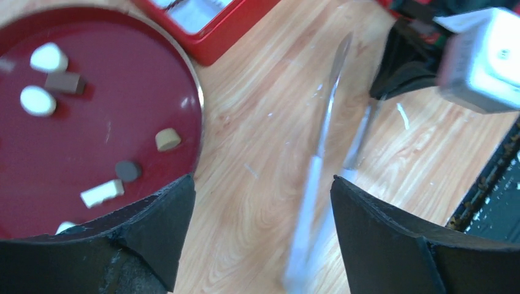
Would the white block located at (109, 190) be on the left or right hand side of a person facing the camera head-on?
right
Suppose the image is cut down the middle and the two halves trade places. Would the white block located at (109, 190) then sit in the right-hand half?
yes
